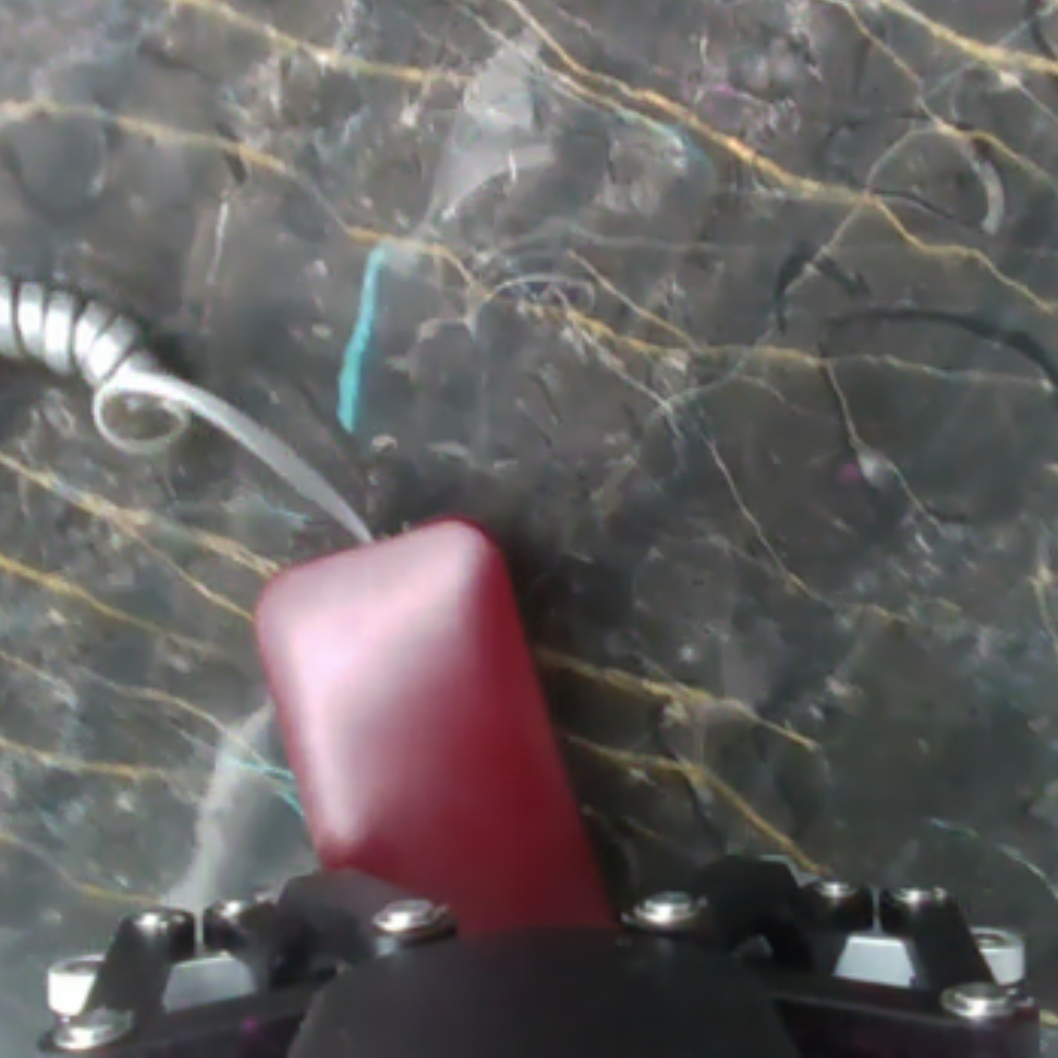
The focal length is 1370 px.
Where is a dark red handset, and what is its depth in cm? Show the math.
Pixel: (422, 756)
Opposite edges: (300, 791), (546, 715)
Size in the image = sqrt((546 - 300)**2 + (791 - 715)**2) = 257 px
True size ~ 4.6 cm
Distance from the camera = focal length * true size / size in the image = 1370 * 4.6 / 257 = 24.5 cm
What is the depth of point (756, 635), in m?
0.26
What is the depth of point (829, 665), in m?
0.26
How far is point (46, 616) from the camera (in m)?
0.26
